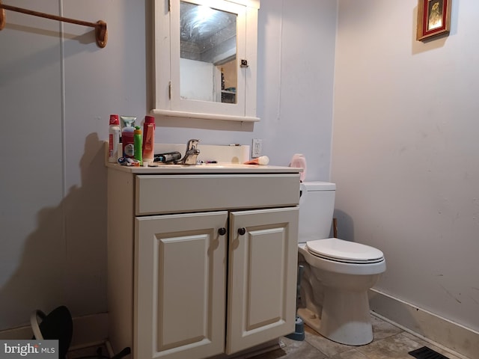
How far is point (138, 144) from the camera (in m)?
1.248
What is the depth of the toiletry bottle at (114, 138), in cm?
135.4
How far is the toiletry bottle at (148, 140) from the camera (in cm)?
133.9
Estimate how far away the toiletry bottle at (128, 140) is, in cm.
126.4
